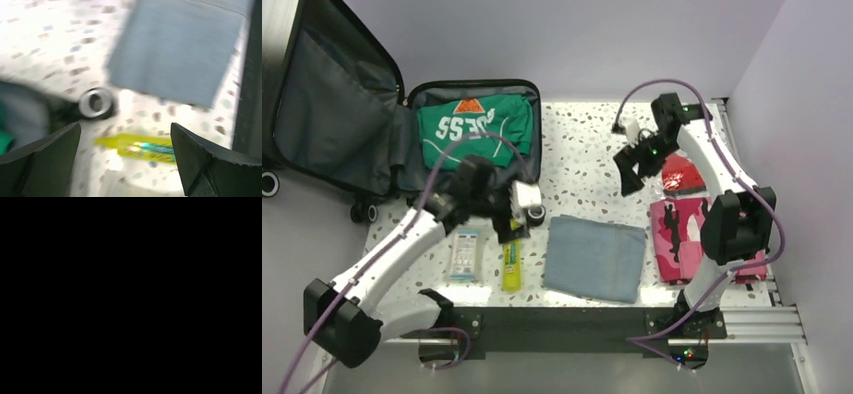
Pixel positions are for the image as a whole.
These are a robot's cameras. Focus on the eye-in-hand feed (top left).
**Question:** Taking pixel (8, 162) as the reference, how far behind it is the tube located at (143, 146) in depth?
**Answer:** approx. 211 millimeters

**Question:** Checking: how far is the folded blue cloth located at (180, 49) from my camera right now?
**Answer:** approx. 295 millimeters

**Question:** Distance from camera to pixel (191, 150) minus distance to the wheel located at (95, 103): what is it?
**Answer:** approx. -177 millimeters

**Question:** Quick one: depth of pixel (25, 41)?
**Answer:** approx. 349 millimeters

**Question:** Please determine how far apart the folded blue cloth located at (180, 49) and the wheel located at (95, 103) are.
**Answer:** approx. 183 millimeters

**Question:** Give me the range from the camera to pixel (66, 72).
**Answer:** approx. 334 millimeters

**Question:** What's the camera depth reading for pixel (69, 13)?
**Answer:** approx. 344 millimeters

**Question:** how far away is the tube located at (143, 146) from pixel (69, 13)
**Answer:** approx. 318 millimeters

